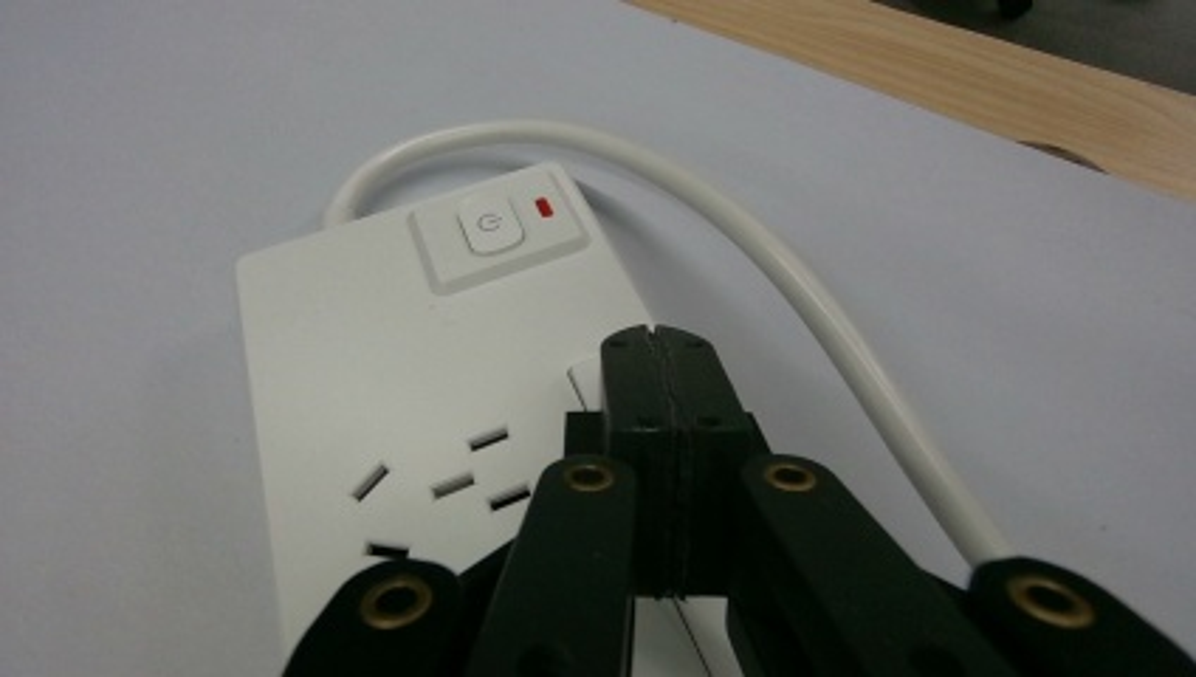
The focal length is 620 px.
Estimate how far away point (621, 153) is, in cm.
16.3
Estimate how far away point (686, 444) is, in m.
0.077
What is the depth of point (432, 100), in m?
0.217
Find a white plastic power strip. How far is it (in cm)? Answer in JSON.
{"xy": [430, 317], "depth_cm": 13.4}
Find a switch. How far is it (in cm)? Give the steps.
Pixel: (486, 218)
Edge pixels: (463, 231), (514, 214)
Size in the image = sqrt((514 - 463)**2 + (231 - 214)**2) = 54 px
Actual size ~ 1.3 cm
Distance = focal length * actual size / size in the image = 620 * 1.3 / 54 = 14.9 cm
